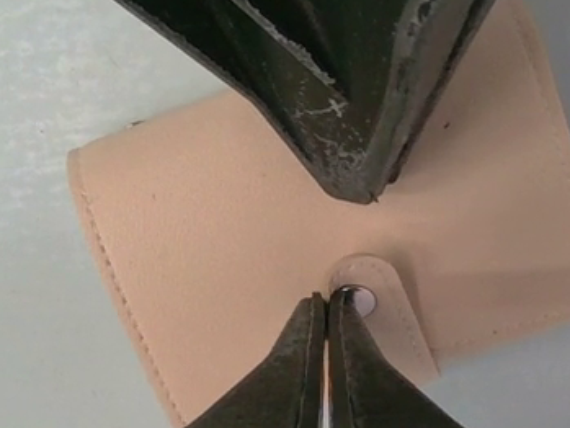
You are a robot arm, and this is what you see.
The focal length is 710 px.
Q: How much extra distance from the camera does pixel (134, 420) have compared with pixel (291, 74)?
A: 7.5cm
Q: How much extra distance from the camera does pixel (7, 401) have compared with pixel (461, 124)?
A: 4.6cm
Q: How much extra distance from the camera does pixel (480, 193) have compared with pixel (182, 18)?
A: 3.3cm
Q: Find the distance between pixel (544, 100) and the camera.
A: 14.2cm
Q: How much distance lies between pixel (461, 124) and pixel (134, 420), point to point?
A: 11.6cm
